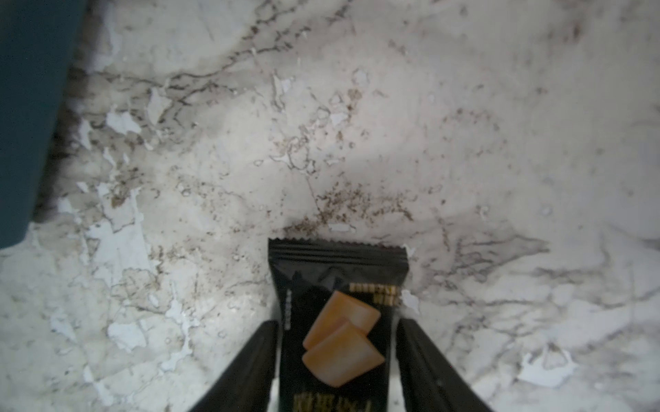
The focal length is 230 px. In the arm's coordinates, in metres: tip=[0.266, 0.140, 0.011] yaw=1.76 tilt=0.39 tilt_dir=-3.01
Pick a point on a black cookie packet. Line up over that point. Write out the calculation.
Black cookie packet: pixel (339, 271)
Spot straight below the gripper: (333, 336)
Error right in the picture ≈ 0.001 m
Error up in the picture ≈ 0.028 m
Picture right, in the arm's axes = (cos(yaw), sin(yaw)) = (cos(1.76), sin(1.76)) = (-0.188, 0.982)
Picture up, in the arm's axes = (-sin(yaw), cos(yaw)) = (-0.982, -0.188)
Move = error right × picture right + error up × picture up = 0.001 × (-0.188, 0.982) + 0.028 × (-0.982, -0.188) = (-0.028, -0.004) m
New position = tip + move = (0.266, 0.140) + (-0.028, -0.004) = (0.238, 0.136) m
Distance to move = √((-0.028)² + (-0.004)²) = 0.028 m
Already lined up (within 0.02 m)? 0.028 ≥ 0.02, so no
